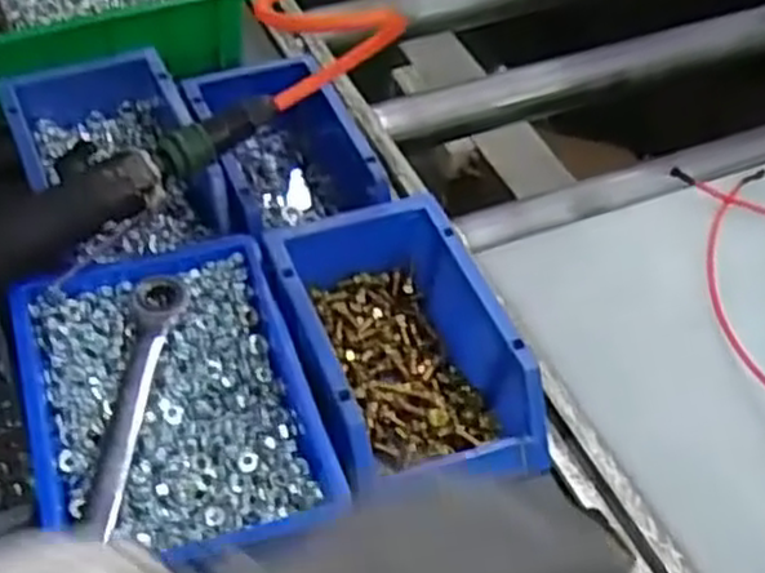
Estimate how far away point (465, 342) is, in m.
0.48
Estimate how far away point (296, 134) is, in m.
0.58
